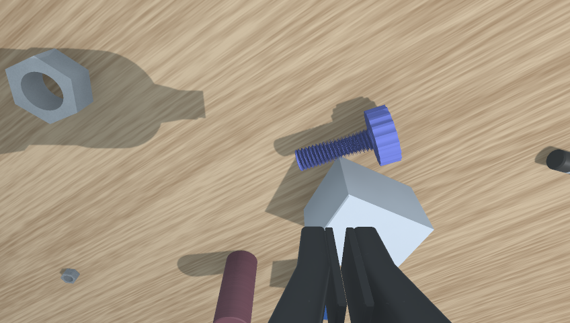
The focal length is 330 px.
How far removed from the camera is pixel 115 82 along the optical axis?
221mm

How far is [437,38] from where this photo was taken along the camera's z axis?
20.3 centimetres

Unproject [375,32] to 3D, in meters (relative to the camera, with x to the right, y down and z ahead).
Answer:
(0.056, -0.080, 0.202)

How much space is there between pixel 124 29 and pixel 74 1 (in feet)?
0.100

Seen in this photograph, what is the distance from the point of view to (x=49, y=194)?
270mm

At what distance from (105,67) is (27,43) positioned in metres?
0.048

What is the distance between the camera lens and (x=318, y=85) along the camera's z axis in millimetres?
220

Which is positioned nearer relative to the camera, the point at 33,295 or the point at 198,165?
the point at 198,165

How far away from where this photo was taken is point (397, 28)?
201mm

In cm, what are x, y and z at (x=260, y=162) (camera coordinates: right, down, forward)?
(-1.9, 0.1, 25.2)

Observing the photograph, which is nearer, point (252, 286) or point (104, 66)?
point (104, 66)

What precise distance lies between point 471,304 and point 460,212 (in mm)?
129

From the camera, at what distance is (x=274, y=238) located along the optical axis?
292 mm

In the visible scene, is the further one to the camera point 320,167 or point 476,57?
point 320,167

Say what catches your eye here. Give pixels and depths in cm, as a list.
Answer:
- nut (39,94): 21.5 cm
- cylinder (236,289): 26.4 cm
- box (368,206): 20.8 cm
- bolt (361,140): 21.5 cm

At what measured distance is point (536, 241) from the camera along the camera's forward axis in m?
0.290

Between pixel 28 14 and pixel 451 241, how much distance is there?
35.6 cm

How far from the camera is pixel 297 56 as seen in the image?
21.0cm
